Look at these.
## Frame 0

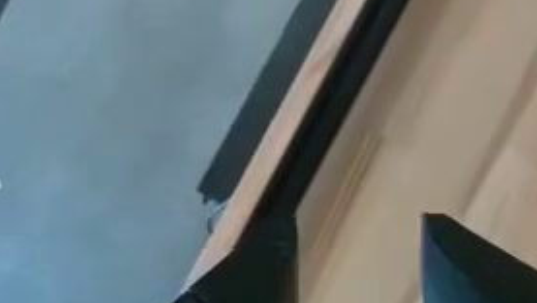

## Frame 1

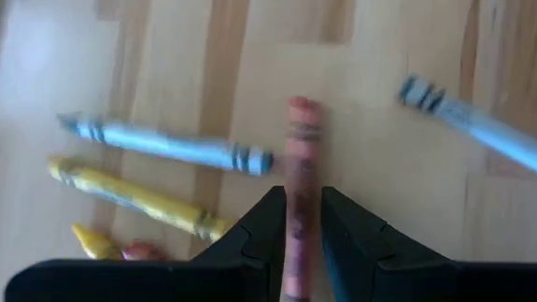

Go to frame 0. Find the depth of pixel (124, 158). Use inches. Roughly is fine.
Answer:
59
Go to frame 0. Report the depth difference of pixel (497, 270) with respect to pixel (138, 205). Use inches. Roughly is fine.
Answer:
-55
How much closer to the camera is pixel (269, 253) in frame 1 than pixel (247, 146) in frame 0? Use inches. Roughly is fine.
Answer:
30
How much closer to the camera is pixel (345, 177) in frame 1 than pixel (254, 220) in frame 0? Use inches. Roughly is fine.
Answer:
12
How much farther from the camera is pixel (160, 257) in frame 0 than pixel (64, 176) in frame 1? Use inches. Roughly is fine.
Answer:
52
